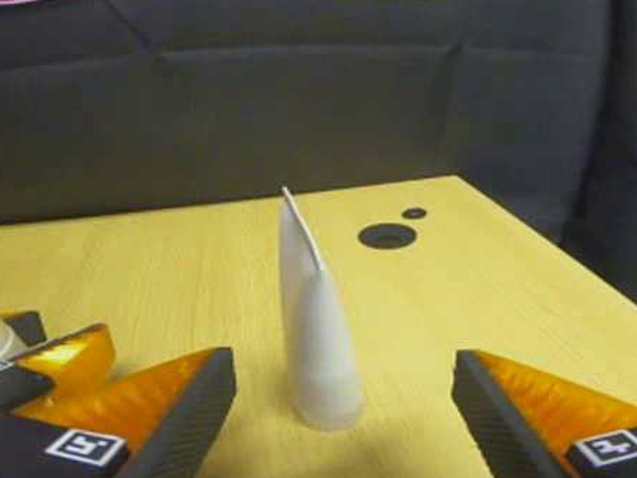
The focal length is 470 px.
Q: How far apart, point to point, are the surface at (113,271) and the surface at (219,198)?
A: About 6.3 in.
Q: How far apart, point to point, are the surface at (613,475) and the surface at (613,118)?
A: About 24.9 in.
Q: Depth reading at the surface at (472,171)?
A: About 22.2 in.
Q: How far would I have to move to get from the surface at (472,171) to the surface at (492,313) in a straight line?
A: About 11.9 in.
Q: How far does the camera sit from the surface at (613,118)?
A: About 20.6 in.
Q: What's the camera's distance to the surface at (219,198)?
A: About 19.9 in.
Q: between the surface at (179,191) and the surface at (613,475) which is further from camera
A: The surface at (179,191).
